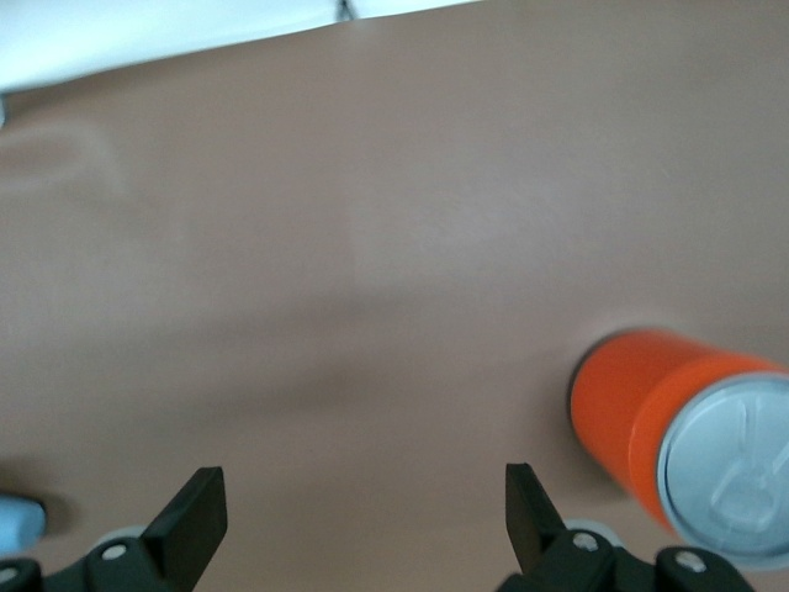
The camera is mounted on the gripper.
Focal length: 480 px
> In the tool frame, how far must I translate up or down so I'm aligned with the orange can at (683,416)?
Move the gripper 6.5 cm down.
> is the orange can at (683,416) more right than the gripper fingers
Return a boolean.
true
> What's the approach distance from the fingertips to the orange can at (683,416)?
Around 22.2 cm to go.
